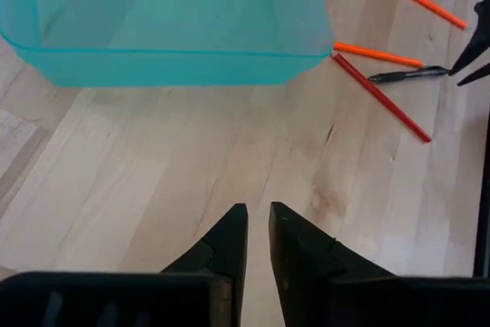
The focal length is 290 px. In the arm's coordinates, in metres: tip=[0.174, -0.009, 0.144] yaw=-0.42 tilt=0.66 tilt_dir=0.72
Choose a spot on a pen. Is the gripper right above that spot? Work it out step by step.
Pen: pixel (436, 71)
Going straight down, the gripper lands at: (185, 230)
Gap right in the image: about 0.330 m
Gap up in the image: about 0.211 m
Image right, in the arm's axes = (cos(yaw), sin(yaw)) = (cos(-0.42), sin(-0.42)) = (0.913, -0.408)
Image up, in the arm's axes = (-sin(yaw), cos(yaw)) = (0.408, 0.913)
Move = gap right * image right + gap up * image up = 0.330 * (0.913, -0.408) + 0.211 * (0.408, 0.913) = (0.387, 0.058) m
New position = tip + move = (0.174, -0.009) + (0.387, 0.058) = (0.561, 0.049) m
Length of the move = sqrt(0.387^2 + 0.058^2) = 0.391 m
Lined up (within 0.02 m)? 0.391 >= 0.02, so no
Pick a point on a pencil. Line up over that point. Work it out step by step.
Pencil: pixel (391, 105)
Going straight down, the gripper lands at: (185, 230)
Gap right in the image: about 0.246 m
Gap up in the image: about 0.149 m
Image right, in the arm's axes = (cos(yaw), sin(yaw)) = (cos(-0.42), sin(-0.42)) = (0.913, -0.408)
Image up, in the arm's axes = (-sin(yaw), cos(yaw)) = (0.408, 0.913)
Move = gap right * image right + gap up * image up = 0.246 * (0.913, -0.408) + 0.149 * (0.408, 0.913) = (0.285, 0.036) m
New position = tip + move = (0.174, -0.009) + (0.285, 0.036) = (0.459, 0.027) m
Length of the move = sqrt(0.285^2 + 0.036^2) = 0.287 m
Lined up to begin with (within 0.02 m)? 0.287 >= 0.02, so no
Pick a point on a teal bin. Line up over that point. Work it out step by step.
Teal bin: pixel (106, 42)
Going straight down, the gripper lands at: (185, 230)
Gap right in the image: about -0.082 m
Gap up in the image: about 0.173 m
Image right, in the arm's axes = (cos(yaw), sin(yaw)) = (cos(-0.42), sin(-0.42)) = (0.913, -0.408)
Image up, in the arm's axes = (-sin(yaw), cos(yaw)) = (0.408, 0.913)
Move = gap right * image right + gap up * image up = -0.082 * (0.913, -0.408) + 0.173 * (0.408, 0.913) = (-0.004, 0.191) m
New position = tip + move = (0.174, -0.009) + (-0.004, 0.191) = (0.170, 0.182) m
Length of the move = sqrt((-0.004)^2 + 0.191^2) = 0.191 m
Lined up to begin with (within 0.02 m)? 0.191 >= 0.02, so no
